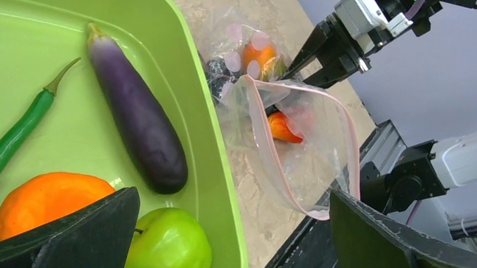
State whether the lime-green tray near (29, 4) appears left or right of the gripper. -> left
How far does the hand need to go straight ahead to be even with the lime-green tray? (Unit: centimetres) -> 23cm
